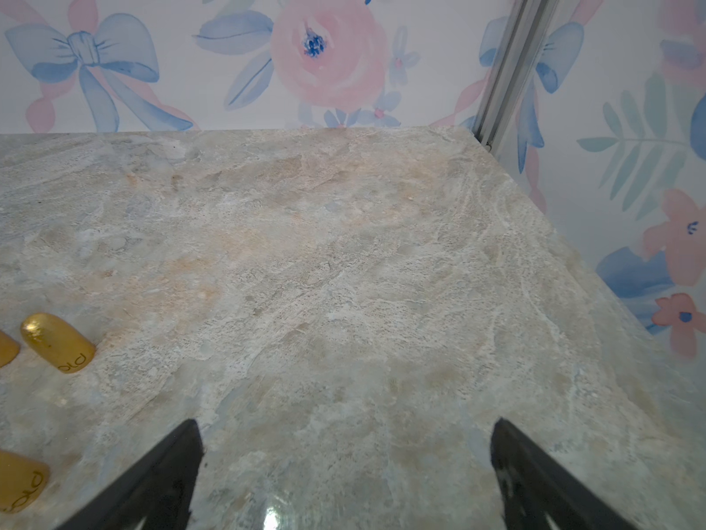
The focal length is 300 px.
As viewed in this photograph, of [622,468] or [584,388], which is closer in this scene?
[622,468]

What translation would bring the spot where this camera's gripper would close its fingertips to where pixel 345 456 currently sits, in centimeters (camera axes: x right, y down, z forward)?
(-0.4, 4.6, 6.5)

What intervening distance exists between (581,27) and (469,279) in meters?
0.272

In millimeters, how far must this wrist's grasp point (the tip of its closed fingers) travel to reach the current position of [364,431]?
83

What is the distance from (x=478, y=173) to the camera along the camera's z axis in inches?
14.31

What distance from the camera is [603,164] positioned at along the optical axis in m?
0.287

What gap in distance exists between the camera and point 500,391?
18.9cm

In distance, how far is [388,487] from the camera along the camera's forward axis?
153 millimetres

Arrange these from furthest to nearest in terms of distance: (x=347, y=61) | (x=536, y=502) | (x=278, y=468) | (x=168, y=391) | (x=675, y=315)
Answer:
(x=347, y=61) → (x=675, y=315) → (x=168, y=391) → (x=278, y=468) → (x=536, y=502)

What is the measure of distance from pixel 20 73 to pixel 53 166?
0.113m

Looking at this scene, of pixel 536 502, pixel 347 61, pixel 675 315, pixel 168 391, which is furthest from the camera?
pixel 347 61

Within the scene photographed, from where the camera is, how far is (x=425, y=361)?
200mm

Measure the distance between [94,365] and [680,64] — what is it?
45.6 cm

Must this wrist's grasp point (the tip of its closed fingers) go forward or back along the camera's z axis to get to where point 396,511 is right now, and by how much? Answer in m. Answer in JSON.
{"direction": "forward", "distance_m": 0.051}

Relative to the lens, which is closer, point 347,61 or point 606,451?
point 606,451

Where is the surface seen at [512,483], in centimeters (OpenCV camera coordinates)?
(4.4, 5.7, 8.3)

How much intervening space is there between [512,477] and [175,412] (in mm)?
171

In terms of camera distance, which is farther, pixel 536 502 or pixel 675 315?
pixel 675 315

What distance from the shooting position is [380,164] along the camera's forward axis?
364 mm

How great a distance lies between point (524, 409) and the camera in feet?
0.599

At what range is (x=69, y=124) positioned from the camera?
36.8 centimetres

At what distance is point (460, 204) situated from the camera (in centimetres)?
32.0

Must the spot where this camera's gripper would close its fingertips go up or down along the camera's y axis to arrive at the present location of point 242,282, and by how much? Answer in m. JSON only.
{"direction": "up", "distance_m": 0.038}

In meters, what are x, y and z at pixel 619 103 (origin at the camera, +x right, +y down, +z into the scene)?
(0.240, -0.136, 0.269)

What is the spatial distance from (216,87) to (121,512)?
41.6 cm

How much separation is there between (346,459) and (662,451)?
7.20 inches

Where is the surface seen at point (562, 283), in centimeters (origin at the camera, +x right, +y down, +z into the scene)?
(17.9, 1.5, 25.4)
